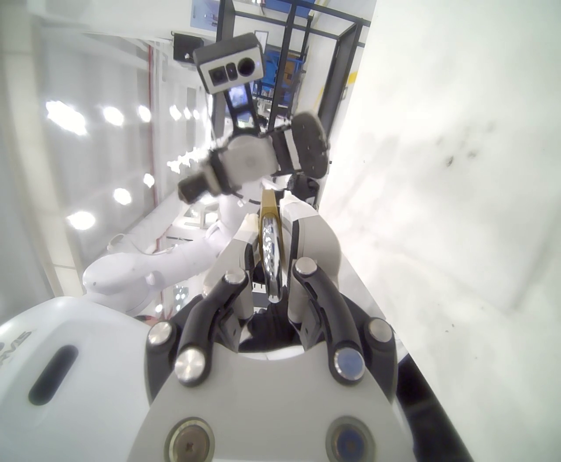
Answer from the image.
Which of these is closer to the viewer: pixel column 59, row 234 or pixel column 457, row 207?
pixel column 457, row 207

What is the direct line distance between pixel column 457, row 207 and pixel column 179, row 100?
approximately 5.82m

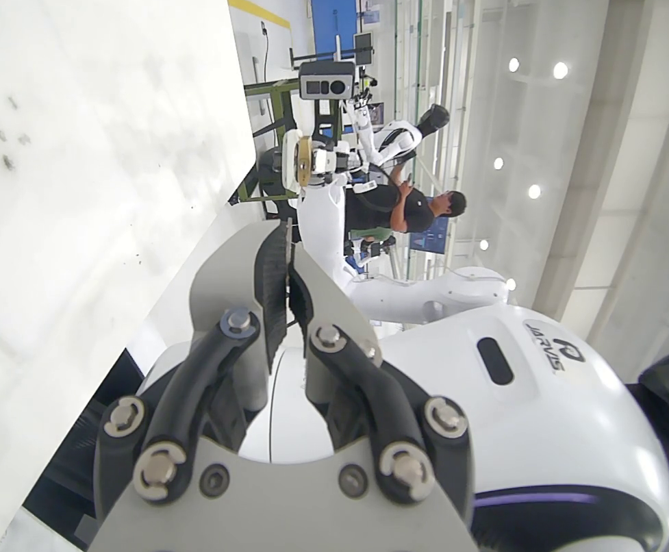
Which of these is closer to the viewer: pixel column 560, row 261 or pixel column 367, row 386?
pixel column 367, row 386

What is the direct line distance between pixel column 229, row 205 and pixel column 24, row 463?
approximately 2.10m

